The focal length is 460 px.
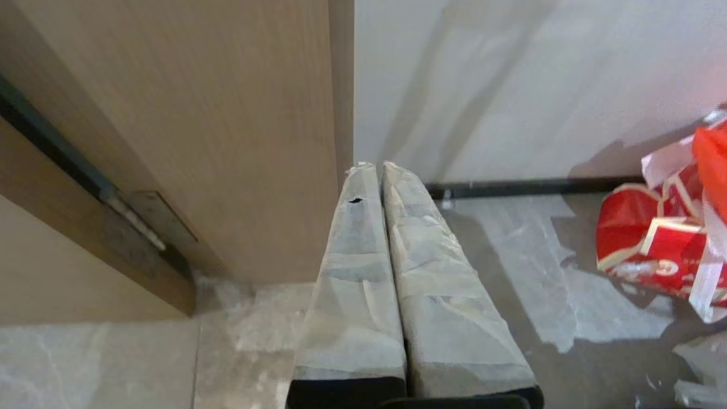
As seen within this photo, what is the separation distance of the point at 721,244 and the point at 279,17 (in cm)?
62.1

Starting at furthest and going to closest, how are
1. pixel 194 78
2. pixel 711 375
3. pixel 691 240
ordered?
pixel 711 375
pixel 691 240
pixel 194 78

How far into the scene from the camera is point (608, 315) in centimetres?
78.6

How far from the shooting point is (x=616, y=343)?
30.12 inches

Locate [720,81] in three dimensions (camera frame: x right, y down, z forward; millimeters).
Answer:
(459, -158, 618)

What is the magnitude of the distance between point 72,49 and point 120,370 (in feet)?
1.921

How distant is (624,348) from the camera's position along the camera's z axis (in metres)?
0.763

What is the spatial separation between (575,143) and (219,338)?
0.639 meters

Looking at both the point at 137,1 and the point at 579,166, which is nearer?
the point at 137,1

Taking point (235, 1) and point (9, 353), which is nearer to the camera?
point (235, 1)

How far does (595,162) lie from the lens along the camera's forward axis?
797mm

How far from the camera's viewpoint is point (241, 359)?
0.722m

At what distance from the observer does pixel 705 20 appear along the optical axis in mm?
516

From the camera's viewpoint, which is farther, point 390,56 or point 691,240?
point 691,240

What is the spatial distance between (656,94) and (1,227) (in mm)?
761

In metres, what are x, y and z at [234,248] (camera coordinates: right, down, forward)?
(-0.172, 0.058, 0.610)

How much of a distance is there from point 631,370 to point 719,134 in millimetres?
381

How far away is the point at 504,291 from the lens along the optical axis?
0.797 m

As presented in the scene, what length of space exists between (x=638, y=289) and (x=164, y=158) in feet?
2.553

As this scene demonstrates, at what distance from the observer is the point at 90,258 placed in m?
0.453

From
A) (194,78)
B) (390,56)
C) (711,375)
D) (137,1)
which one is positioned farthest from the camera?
(711,375)

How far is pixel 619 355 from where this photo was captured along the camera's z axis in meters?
0.757

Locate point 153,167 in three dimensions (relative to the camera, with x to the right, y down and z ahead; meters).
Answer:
(-0.192, -0.034, 0.414)
